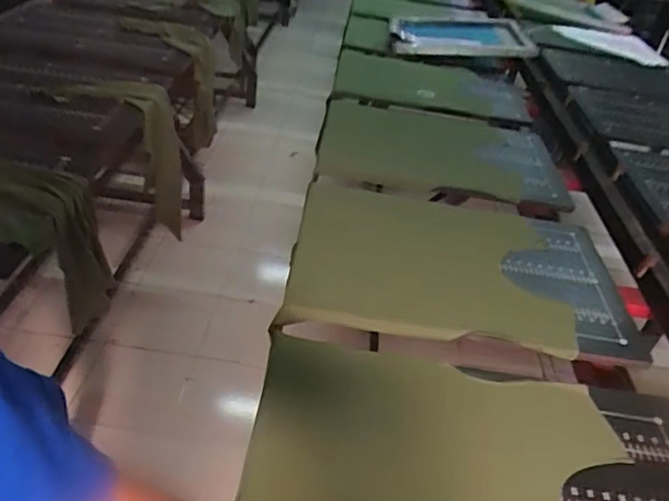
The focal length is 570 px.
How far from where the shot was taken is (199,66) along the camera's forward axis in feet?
5.045

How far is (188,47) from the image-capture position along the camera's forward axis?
1.530 meters

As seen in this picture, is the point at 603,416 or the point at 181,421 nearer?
the point at 603,416

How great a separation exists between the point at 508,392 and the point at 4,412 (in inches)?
25.73

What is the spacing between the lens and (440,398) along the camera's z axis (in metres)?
0.738

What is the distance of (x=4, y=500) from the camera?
28.2 cm

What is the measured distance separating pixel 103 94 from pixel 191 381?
0.891 meters

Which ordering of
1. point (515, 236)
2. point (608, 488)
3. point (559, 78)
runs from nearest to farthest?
point (608, 488) < point (515, 236) < point (559, 78)

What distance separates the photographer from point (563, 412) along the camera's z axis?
780 millimetres

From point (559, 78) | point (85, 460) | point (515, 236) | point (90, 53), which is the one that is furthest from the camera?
point (559, 78)

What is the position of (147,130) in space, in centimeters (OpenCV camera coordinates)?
(-44.1, -28.4, 133.2)

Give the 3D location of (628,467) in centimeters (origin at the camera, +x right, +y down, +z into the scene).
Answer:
(37.7, 27.8, 72.5)

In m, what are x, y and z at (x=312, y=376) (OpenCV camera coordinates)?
(-0.029, 0.166, 0.745)

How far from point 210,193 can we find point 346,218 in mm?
1169

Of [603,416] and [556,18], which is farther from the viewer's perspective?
[556,18]

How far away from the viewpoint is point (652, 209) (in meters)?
1.327

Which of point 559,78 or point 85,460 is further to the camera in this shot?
point 559,78

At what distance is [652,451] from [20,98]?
1402mm

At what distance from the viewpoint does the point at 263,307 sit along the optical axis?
6.307 feet

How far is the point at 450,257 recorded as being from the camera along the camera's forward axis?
1134 millimetres

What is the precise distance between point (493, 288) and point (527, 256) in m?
0.093

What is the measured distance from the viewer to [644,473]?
0.721m

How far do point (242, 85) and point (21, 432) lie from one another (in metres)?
2.718
